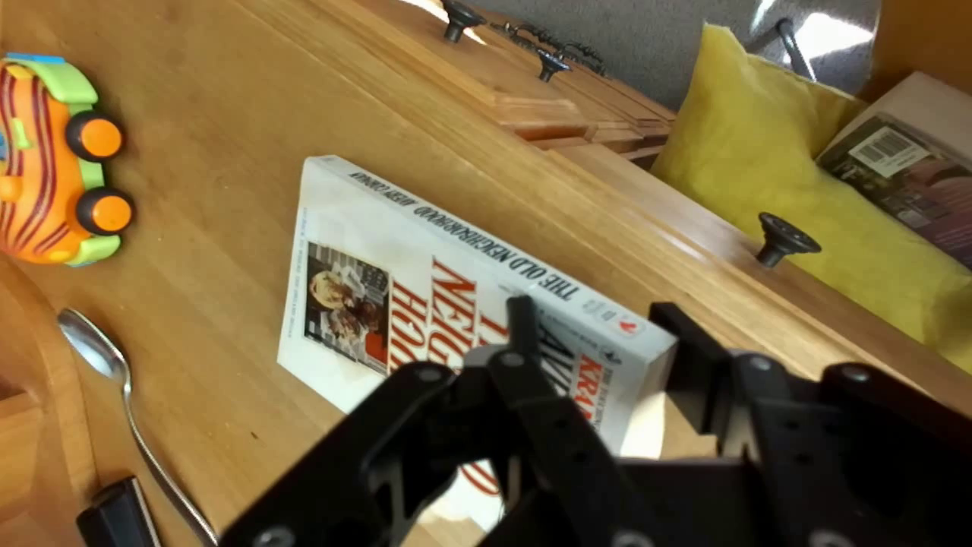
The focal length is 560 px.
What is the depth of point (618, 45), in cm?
90.5
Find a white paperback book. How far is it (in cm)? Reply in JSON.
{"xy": [414, 254], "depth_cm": 19.3}
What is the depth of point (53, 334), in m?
0.414
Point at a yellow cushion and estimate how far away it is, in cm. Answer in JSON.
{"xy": [797, 182], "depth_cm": 40.5}
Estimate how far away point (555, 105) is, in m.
0.339
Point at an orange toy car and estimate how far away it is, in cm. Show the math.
Position in the image: (53, 167)
Edges: (67, 61), (67, 264)
Apparent size = 264 - 61 = 203 px
Real size ~ 11.8 cm
Depth = focal length * real size / apparent size = 560 * 11.8 / 203 = 32.6 cm
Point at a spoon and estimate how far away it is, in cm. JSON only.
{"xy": [93, 346], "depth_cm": 38.1}
